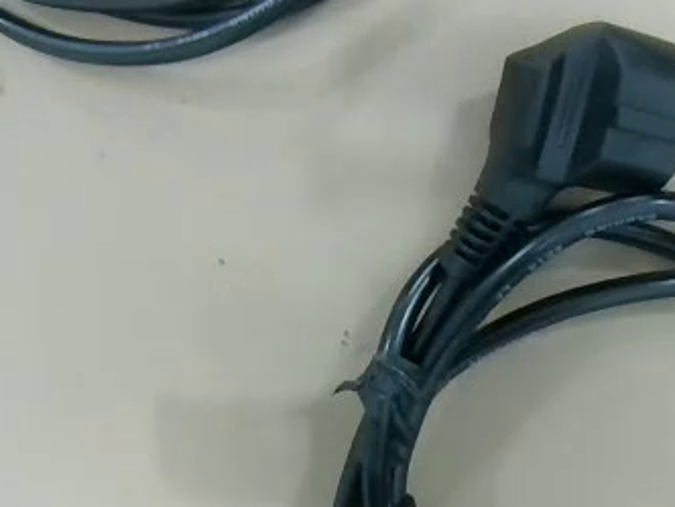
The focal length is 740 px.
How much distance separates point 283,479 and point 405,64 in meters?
0.12

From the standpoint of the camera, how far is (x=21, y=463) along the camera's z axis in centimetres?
21.6

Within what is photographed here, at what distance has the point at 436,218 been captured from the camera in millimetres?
184

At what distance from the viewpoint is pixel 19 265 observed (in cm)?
20.9

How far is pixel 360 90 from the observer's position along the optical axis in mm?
185

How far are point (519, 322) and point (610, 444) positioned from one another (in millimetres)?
46

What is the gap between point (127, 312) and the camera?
0.665 ft

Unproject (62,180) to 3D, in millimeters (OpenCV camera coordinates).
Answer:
(-79, -23, 203)

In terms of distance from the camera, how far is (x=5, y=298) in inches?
8.29

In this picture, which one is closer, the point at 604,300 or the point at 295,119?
the point at 604,300

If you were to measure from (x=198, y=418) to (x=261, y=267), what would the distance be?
47 millimetres

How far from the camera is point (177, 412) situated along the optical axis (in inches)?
7.98

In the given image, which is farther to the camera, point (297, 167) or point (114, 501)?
point (114, 501)

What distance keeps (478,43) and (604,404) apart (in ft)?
0.32

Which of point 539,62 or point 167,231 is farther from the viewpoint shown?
point 167,231

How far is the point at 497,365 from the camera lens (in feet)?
0.60

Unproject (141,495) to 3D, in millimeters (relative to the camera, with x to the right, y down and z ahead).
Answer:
(-60, 70, 208)
